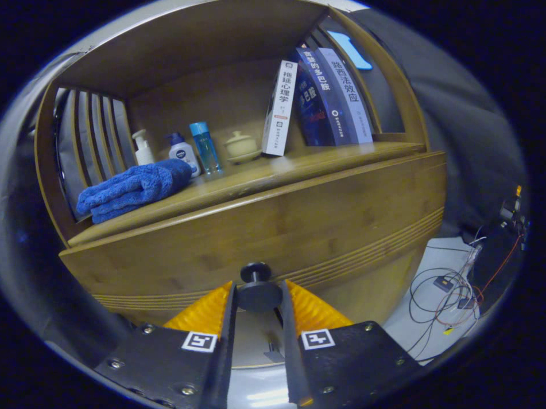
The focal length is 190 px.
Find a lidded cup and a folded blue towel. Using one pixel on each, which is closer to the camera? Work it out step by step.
Lidded cup: pixel (241, 147), depth ≈ 37.6 cm
Folded blue towel: pixel (134, 187), depth ≈ 20.1 cm
Compare the depths: 20.1 < 37.6
Closer to the camera: folded blue towel
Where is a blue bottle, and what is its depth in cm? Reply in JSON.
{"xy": [205, 147], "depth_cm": 39.1}
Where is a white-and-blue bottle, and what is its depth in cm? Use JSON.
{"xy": [182, 151], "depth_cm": 40.2}
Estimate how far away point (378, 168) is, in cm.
15.9
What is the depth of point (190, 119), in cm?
43.2
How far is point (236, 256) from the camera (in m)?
0.174
